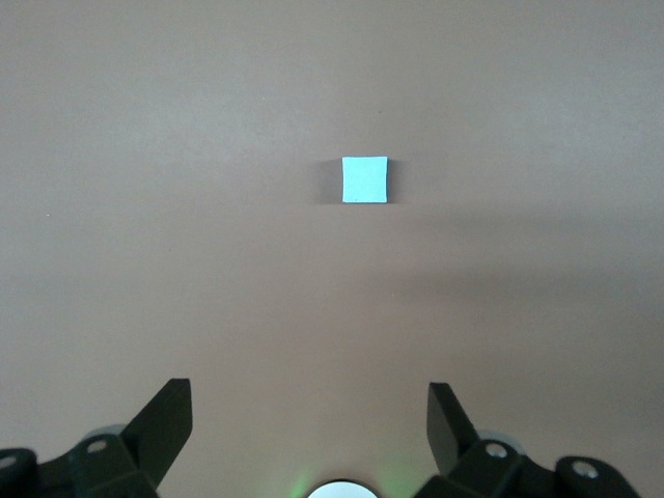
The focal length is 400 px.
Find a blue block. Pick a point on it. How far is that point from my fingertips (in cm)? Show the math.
Where the fingertips would meet: at (310, 405), depth ≈ 16.4 cm
Blue block: at (365, 173), depth ≈ 53.5 cm
Forward = object depth - fingertip depth = 53.5 - 16.4 = 37.1 cm
Right of the fingertips ≈ 5.1 cm
Down from the fingertips ≈ -16.8 cm
Total distance = √(forward² + right² + down²) = √(37.1² + 5.1² + (-16.8)²) = 41.0 cm
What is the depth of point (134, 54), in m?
0.57
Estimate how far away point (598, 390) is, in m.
0.64
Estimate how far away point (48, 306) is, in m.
0.65
